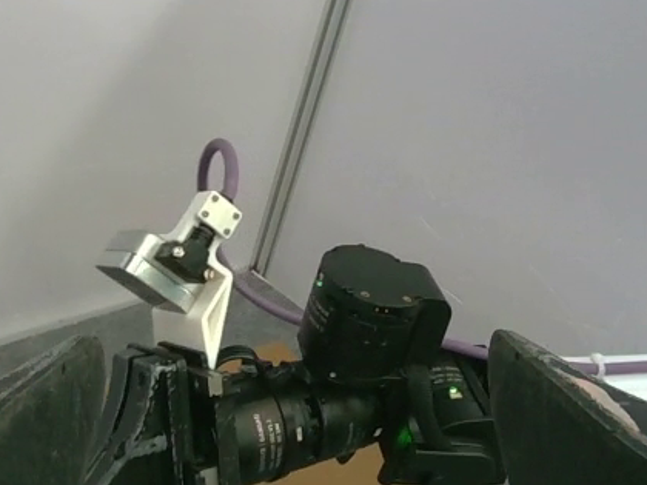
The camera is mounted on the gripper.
Of the spot at pixel <133, 242> and the spot at pixel <610, 173>, nearest the camera position is the spot at pixel <133, 242>.
The photo places the spot at pixel <556, 131> at a depth of 34.1 inches.
Relative to the camera, the spot at pixel <375, 267> sits at a depth of 13.4 inches.
The spot at pixel <199, 256> has a depth from the camera of 12.0 inches.
Of the spot at pixel <344, 481> and the spot at pixel <302, 196>, the one in front from the camera's view is the spot at pixel <344, 481>.
